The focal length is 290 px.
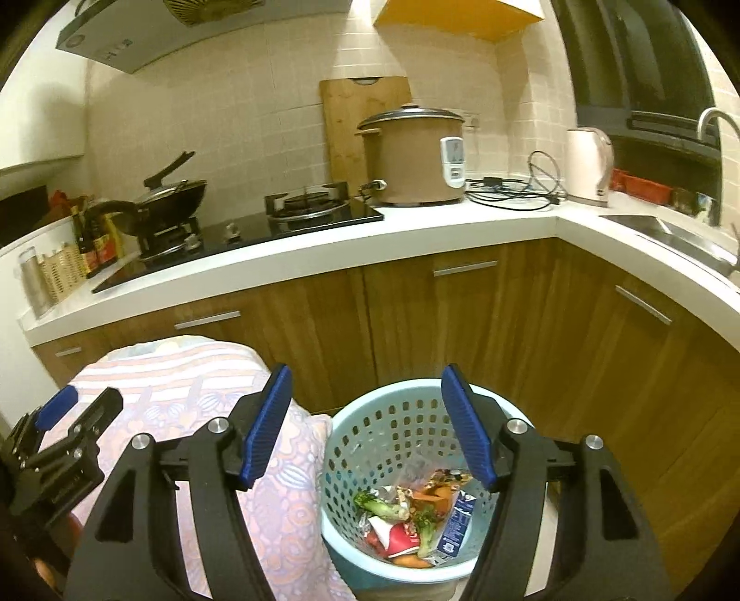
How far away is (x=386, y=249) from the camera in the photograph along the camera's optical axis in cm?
47.5

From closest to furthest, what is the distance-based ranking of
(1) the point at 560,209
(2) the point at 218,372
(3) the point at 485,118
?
(2) the point at 218,372, (1) the point at 560,209, (3) the point at 485,118

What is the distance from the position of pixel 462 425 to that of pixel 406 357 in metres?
0.53

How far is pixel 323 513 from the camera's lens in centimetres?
22.1

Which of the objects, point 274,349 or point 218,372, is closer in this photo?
point 218,372

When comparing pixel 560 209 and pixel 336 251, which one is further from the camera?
pixel 560 209

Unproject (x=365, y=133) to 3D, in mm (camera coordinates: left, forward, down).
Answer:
(8, 582, -389)

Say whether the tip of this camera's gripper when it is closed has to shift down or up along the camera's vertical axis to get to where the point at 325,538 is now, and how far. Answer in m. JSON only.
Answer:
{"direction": "down", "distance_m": 0.188}

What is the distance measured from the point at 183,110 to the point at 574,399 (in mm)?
1508

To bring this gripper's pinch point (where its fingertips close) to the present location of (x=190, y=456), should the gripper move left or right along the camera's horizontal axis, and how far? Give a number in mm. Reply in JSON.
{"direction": "left", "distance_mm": 50}

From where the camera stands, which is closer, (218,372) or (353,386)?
(218,372)

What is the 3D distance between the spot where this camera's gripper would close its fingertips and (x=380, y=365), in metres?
0.49

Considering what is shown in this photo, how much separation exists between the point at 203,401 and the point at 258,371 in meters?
0.09

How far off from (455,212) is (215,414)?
1.816ft

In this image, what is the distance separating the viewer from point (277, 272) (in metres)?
0.45

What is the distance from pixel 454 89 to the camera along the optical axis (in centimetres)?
84.8

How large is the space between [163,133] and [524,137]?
1.38 m

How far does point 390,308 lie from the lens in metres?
0.54

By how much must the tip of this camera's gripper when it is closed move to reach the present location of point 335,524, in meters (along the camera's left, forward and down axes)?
(0.036, 0.099, 0.195)

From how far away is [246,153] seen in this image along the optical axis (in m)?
0.83

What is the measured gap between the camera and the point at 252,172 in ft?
2.84

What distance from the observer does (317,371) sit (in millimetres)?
577

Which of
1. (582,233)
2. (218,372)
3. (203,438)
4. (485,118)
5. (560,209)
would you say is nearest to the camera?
(203,438)

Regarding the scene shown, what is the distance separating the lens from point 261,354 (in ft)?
1.74

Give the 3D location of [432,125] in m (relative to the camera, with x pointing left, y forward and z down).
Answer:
(-0.140, 0.537, -0.393)

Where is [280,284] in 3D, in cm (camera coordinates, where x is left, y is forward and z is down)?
(15.1, 47.4, -2.9)

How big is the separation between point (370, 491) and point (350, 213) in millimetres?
549
